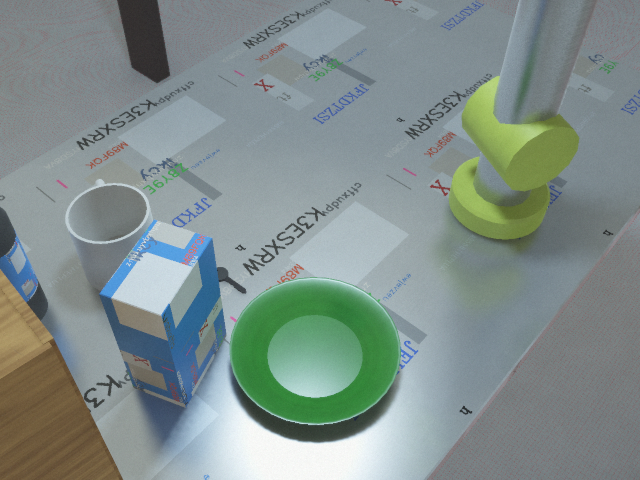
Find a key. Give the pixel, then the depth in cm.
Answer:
(225, 278), 79.7 cm

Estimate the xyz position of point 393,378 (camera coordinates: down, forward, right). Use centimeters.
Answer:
(13.8, 69.6, 7.3)

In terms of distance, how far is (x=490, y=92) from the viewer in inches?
30.68

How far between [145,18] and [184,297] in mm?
1564

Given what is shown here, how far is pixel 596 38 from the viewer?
235.1cm

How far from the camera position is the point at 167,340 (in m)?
0.600

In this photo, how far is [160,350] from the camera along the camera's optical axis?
62.0 cm

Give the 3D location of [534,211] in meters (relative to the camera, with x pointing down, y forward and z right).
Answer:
(-0.034, 0.832, 0.255)

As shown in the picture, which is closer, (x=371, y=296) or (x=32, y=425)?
(x=32, y=425)

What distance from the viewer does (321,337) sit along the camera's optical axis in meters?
0.747

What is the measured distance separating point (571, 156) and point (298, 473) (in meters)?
0.451

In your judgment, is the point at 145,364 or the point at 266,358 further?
the point at 266,358

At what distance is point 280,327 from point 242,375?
0.078 metres

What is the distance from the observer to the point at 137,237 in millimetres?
735

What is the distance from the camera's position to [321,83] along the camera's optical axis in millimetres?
1042

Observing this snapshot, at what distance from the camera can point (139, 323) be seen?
597mm

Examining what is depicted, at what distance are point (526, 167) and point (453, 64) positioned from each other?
371 millimetres

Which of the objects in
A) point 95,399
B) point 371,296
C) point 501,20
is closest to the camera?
point 95,399

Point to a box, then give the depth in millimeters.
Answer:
(167, 311), 581 millimeters
